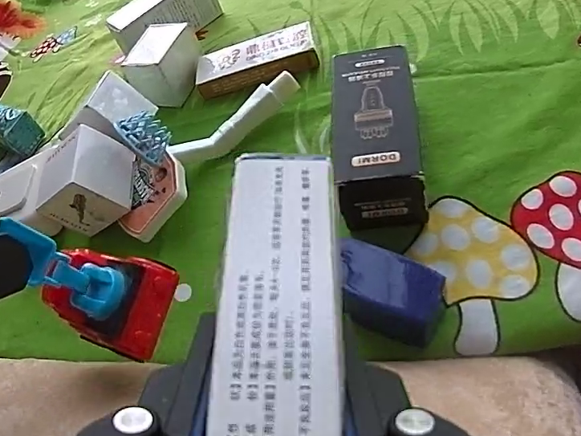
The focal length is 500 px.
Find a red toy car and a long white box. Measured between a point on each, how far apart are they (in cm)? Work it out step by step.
Red toy car: at (117, 303), depth ≈ 15.1 cm
Long white box: at (278, 301), depth ≈ 9.3 cm
Gap in the image plane ≈ 5.3 cm
Depth gap = 15.1 − 9.3 = 5.8 cm
Total distance = √(gap in the image plane² + depth gap²) = √(5.3² + 5.8²) = 7.9 cm
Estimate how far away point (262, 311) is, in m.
0.092
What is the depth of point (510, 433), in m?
0.133
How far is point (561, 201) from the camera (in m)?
0.201
